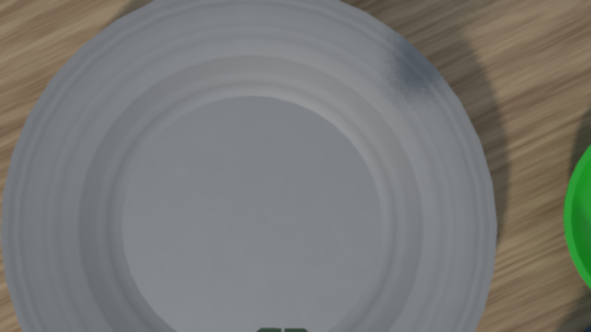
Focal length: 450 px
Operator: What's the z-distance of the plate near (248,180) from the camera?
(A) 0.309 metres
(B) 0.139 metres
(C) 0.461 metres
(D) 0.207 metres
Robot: D
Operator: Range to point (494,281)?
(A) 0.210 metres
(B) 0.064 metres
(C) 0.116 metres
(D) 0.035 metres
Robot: A
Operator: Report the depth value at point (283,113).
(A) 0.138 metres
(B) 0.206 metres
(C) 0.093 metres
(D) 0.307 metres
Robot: B
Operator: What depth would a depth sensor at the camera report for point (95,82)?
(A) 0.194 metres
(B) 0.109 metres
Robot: A
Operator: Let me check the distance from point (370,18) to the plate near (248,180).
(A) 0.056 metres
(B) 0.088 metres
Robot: B
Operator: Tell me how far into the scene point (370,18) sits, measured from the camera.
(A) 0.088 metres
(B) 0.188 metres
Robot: B
